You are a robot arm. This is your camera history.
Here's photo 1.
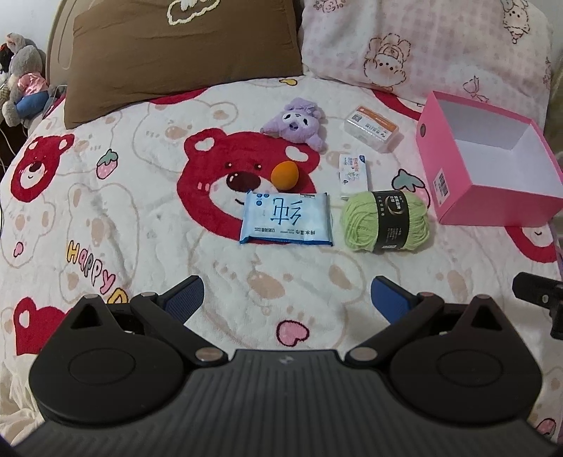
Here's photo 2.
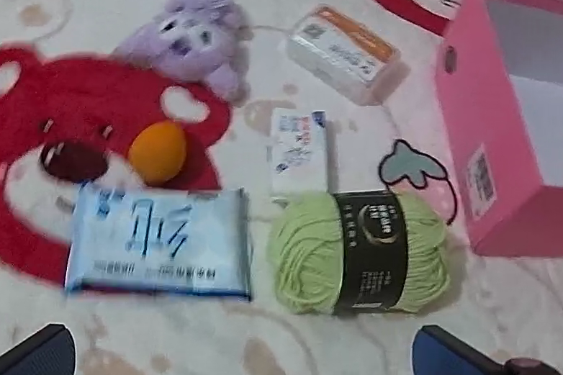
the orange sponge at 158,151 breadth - 45 millimetres.
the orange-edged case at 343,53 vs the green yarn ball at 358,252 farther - The orange-edged case.
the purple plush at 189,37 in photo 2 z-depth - 425 millimetres.
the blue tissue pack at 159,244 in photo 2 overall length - 122 millimetres.
